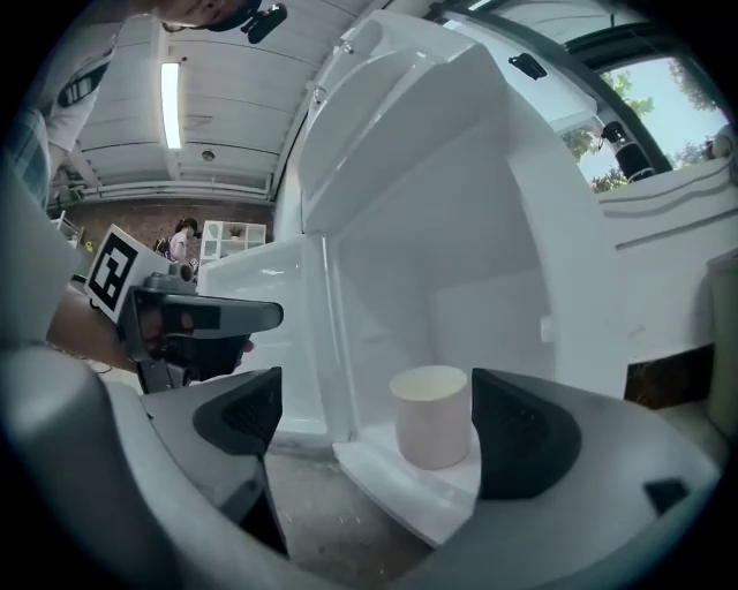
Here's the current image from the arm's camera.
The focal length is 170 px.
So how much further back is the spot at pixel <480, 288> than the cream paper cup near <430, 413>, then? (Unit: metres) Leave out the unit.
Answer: 0.116
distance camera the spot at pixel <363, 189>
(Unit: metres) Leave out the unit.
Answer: 0.173
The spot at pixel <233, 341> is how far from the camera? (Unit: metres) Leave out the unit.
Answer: 0.140
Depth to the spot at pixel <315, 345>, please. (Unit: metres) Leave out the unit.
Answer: 0.242
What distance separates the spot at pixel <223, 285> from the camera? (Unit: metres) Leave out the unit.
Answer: 0.304
